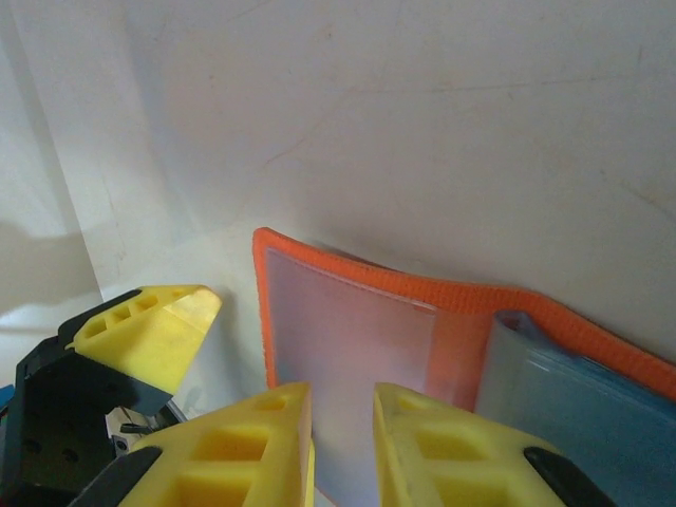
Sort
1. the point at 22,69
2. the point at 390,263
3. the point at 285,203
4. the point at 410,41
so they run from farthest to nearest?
the point at 22,69 → the point at 285,203 → the point at 390,263 → the point at 410,41

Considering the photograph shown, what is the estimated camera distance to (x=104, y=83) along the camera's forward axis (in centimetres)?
27.0

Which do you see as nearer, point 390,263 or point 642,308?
point 642,308

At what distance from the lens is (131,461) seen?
6.1 cm

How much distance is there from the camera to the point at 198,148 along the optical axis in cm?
18.8

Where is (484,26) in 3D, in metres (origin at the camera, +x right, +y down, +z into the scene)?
(0.028, -0.043, 0.078)

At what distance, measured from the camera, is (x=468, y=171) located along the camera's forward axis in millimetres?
90

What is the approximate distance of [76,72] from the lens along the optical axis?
1.035 feet

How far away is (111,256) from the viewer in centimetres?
43.1

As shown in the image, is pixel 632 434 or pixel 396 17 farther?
pixel 396 17

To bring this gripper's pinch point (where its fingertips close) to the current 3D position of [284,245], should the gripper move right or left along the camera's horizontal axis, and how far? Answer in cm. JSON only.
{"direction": "left", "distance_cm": 1.8}

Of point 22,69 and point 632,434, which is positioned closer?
point 632,434

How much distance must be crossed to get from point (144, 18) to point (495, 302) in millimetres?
201

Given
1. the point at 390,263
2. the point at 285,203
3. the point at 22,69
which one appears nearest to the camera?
the point at 390,263

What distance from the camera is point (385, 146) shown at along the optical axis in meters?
0.105

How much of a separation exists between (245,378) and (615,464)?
191 millimetres

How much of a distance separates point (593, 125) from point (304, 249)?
0.271ft

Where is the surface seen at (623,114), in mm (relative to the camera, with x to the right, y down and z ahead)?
(46, -22, 66)

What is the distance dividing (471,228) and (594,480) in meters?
0.054

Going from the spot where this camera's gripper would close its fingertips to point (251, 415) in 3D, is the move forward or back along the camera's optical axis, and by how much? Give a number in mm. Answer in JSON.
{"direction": "back", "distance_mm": 19}

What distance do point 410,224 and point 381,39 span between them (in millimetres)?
45

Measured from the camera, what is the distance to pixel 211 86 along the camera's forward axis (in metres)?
0.162

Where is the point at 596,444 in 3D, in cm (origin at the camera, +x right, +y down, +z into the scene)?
(4.7, 3.4, 7.4)

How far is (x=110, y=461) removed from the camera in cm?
17.5

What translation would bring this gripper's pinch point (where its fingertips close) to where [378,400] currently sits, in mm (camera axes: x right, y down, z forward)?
(7, -4, -11)

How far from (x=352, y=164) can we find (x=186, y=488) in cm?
8.6

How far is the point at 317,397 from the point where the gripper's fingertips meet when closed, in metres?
0.060
